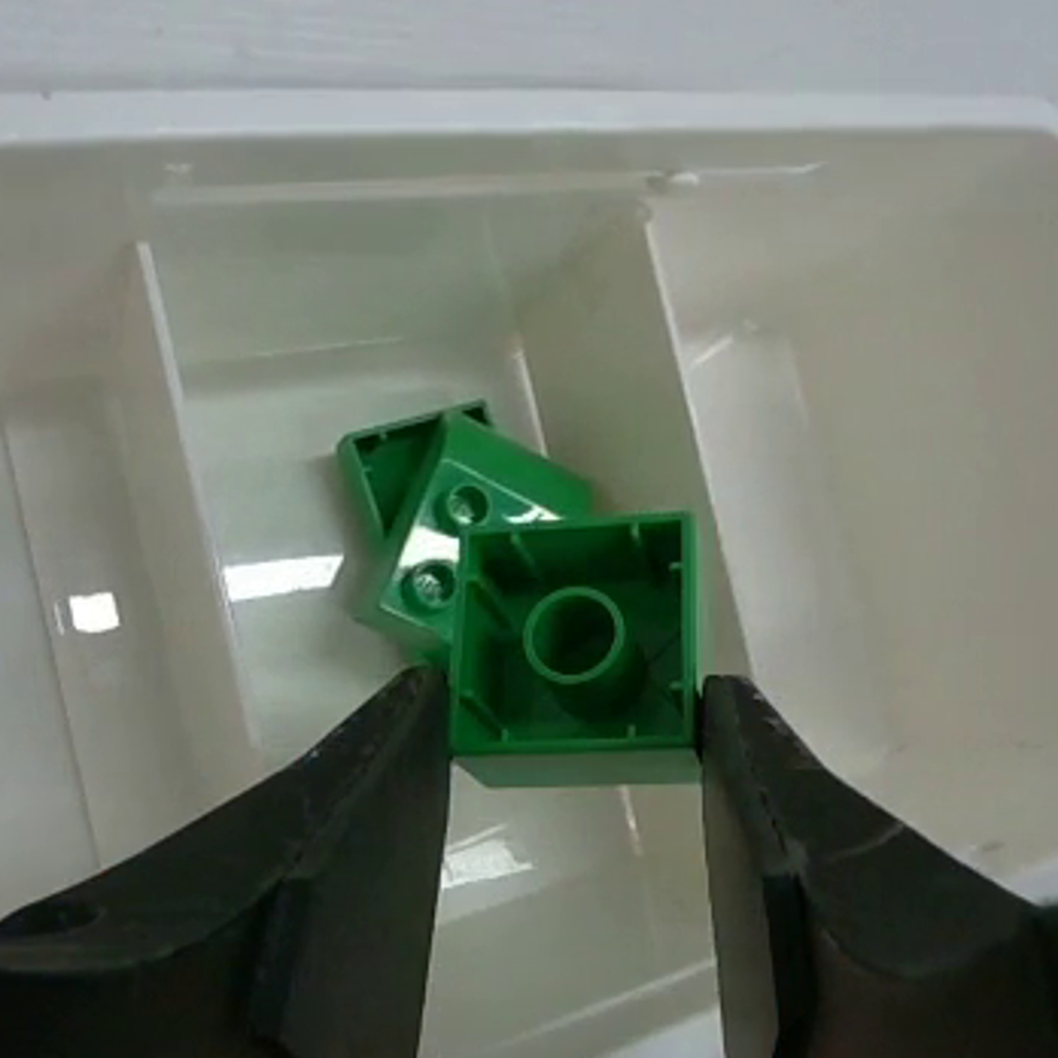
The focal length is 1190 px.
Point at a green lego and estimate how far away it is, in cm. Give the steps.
Location: (579, 627)
Endpoints: (574, 521), (574, 782)
Span in pixels = 782 − 521 = 261 px
Actual span ≈ 3.4 cm
Depth = focal length × actual span / span in pixels = 1190 × 3.4 / 261 = 15.5 cm
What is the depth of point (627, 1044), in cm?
16.5
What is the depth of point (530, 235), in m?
0.21
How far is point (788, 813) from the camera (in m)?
0.10
